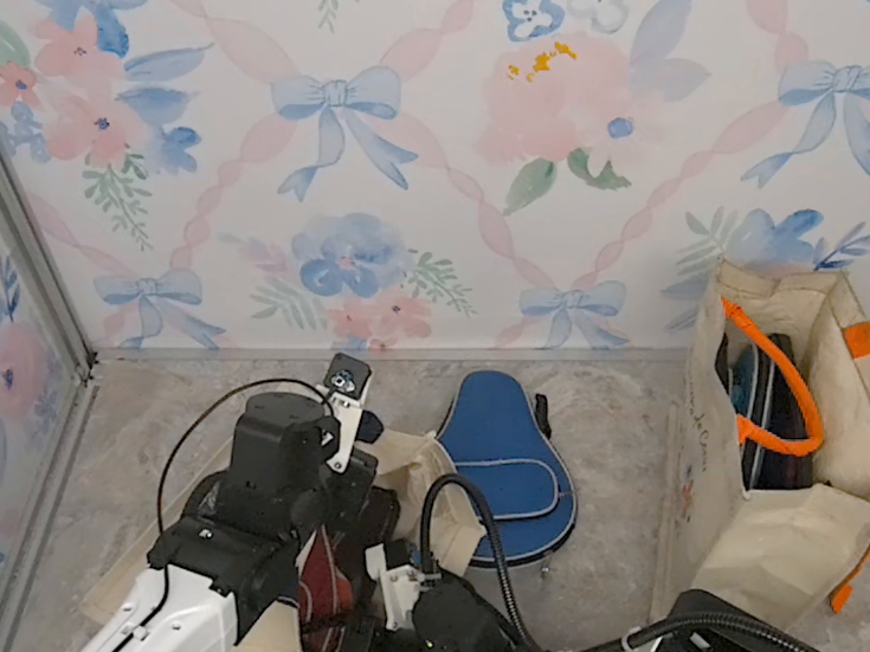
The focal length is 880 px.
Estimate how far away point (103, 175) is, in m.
1.047
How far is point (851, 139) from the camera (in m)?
1.016
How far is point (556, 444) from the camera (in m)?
1.135
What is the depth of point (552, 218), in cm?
109.5
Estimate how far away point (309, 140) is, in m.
1.013
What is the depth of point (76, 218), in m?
1.092
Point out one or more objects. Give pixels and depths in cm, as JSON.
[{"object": "dark items in orange bag", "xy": [762, 395], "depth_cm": 93.2}]
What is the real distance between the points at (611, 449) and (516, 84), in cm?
45.3
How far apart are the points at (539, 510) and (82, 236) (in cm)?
66.7
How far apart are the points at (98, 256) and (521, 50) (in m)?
0.591
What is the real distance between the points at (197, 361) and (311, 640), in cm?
50.1
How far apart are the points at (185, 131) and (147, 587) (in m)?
0.651
